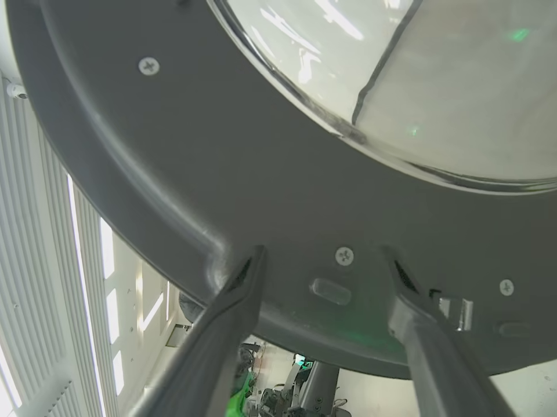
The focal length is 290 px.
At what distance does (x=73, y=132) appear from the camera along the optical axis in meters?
0.10

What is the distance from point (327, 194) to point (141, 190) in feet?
0.21

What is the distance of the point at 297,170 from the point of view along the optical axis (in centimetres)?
10.8

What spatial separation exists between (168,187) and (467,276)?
120 millimetres

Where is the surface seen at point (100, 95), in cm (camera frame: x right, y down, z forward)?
(-6.3, -4.0, 10.7)

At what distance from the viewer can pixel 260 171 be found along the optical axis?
108mm

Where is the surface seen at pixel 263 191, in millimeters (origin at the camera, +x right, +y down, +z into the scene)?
(-5, -6, 107)

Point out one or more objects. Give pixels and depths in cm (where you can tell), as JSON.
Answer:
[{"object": "latch hook", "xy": [455, 313]}, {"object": "screw", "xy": [344, 255], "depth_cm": 10.2}]

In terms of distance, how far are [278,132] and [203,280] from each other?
61 mm

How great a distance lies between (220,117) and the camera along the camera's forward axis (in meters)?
0.11

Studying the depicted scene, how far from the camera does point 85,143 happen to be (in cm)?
10.1

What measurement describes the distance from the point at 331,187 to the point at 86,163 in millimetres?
83

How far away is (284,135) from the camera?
11.2cm

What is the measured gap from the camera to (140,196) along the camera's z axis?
0.10 m

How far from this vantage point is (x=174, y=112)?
10.8cm
